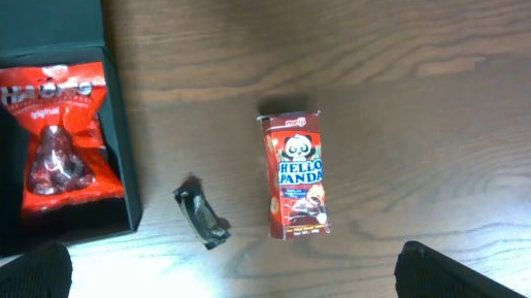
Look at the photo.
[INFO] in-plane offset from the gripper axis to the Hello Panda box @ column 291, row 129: right by 6 cm; down by 7 cm
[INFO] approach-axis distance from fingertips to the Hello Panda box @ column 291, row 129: 28 cm
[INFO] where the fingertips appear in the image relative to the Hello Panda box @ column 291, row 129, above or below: below
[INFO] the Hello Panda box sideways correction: right by 6 cm
